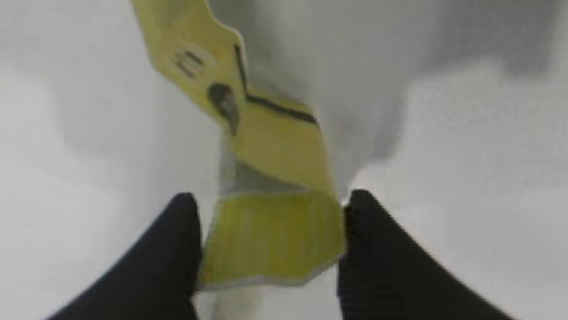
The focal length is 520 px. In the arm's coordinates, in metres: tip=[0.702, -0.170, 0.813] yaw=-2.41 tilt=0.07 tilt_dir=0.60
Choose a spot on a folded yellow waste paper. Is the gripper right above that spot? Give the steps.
Folded yellow waste paper: pixel (248, 149)
Where the gripper would land: (267, 207)
Offset right in the picture ~ -0.004 m
Offset up in the picture ~ 0.015 m
Picture right, in the arm's axes = (cos(yaw), sin(yaw)) = (cos(-2.41), sin(-2.41)) = (-0.744, -0.668)
Picture up, in the arm's axes = (-sin(yaw), cos(yaw)) = (0.668, -0.744)
Move = offset right * picture right + offset up * picture up = -0.004 * (-0.744, -0.668) + 0.015 * (0.668, -0.744) = (0.013, -0.008) m
Target = tip + move = (0.702, -0.170) + (0.013, -0.008) = (0.715, -0.178) m
Length of the move = sqrt(0.013**2 + (-0.008)**2) = 0.015 m
Lined up (within 0.02 m)? 0.015 < 0.02, so yes
